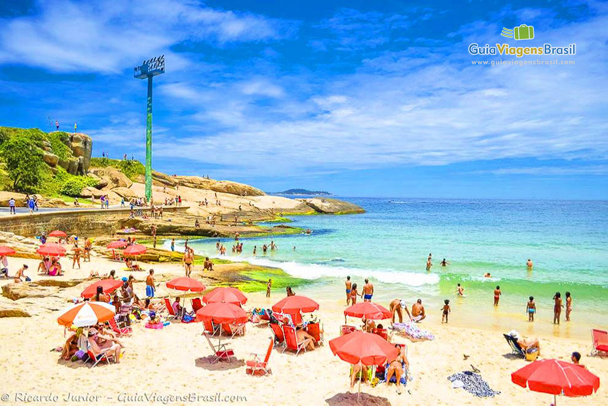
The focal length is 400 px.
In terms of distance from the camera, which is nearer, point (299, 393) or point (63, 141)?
point (299, 393)

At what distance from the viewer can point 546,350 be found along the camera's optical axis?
39.5 feet

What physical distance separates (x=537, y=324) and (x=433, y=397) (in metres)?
9.01

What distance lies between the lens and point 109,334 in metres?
9.87

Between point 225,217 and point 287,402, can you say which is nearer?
point 287,402

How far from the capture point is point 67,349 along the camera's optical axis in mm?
9414

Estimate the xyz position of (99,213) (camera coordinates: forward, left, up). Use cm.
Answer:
(3816, 1947, -99)

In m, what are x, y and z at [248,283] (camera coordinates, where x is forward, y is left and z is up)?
(20.56, 2.87, -4.15)

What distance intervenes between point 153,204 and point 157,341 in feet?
136

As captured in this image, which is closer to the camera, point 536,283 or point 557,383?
point 557,383

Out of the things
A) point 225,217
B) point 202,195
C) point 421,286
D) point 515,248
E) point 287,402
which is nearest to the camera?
point 287,402

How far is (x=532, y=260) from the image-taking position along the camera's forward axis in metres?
31.0

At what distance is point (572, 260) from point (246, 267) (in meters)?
25.8

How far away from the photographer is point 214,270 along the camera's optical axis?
23266 millimetres

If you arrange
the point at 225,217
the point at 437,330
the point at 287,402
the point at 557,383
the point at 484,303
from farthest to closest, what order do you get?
the point at 225,217 > the point at 484,303 > the point at 437,330 > the point at 287,402 > the point at 557,383

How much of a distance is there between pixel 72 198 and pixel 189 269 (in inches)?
1349

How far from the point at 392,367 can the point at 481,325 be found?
7464 mm

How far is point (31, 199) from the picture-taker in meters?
34.5

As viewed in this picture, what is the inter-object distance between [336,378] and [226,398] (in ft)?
8.74

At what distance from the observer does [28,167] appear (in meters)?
42.5

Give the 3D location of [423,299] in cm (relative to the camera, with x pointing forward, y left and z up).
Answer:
(1891, -563, -453)

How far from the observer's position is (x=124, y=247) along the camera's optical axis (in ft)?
86.9

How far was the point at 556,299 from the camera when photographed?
1497 centimetres
